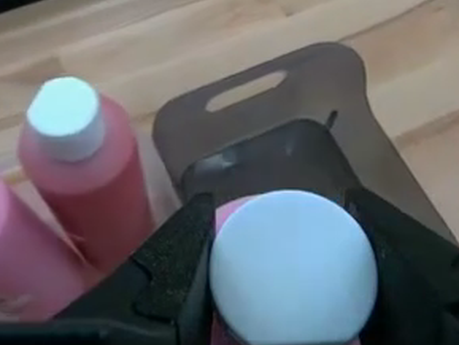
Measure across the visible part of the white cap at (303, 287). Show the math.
Real span ≈ 2.6 cm
Edges: (232, 216), (353, 337)
Span in the image = sqrt((353 - 232)^2 + (337 - 216)^2) = 171 px
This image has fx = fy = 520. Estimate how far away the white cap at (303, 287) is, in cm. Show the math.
Depth = focal length * real span / span in the image = 520 * 2.6 / 171 = 7.9 cm
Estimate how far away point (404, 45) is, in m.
0.425
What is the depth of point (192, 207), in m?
0.096
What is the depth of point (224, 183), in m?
0.363
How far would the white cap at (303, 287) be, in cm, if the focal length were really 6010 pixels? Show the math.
Depth = focal length * real span / span in the image = 6010 * 2.6 / 171 = 91.4 cm
